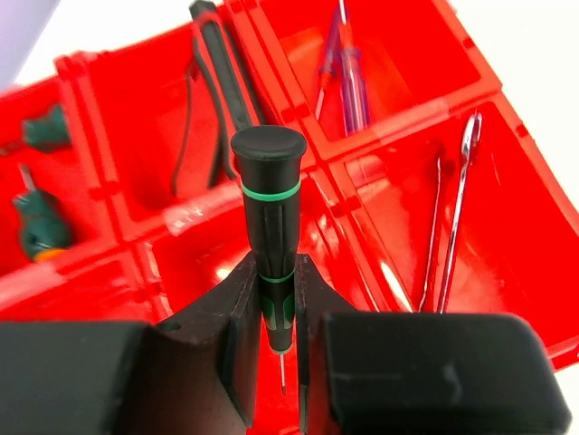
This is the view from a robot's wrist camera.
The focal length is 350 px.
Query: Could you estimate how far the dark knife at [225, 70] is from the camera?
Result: About 25.8 cm.
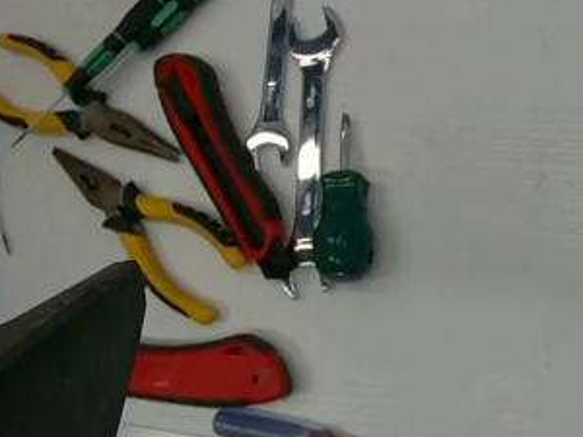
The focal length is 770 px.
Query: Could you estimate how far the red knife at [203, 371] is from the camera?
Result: About 44.3 cm.
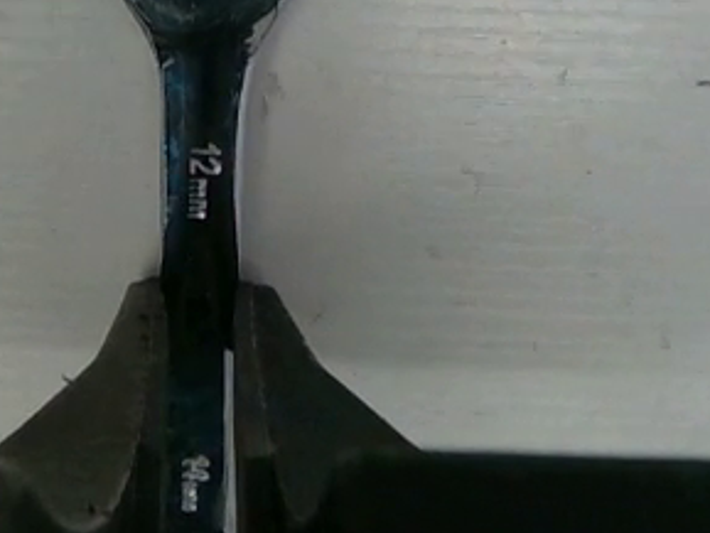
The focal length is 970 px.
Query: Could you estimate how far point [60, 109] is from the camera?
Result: About 13.0 cm.
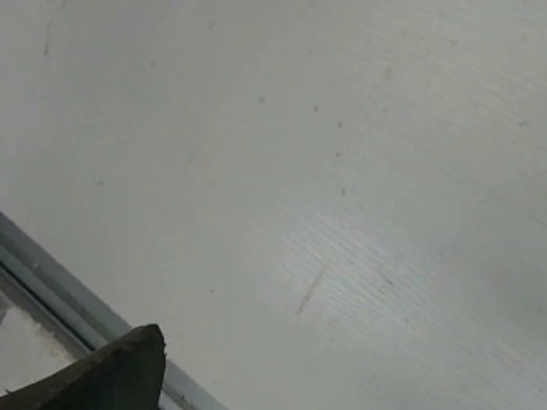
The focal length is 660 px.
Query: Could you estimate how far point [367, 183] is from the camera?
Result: About 34.5 cm.
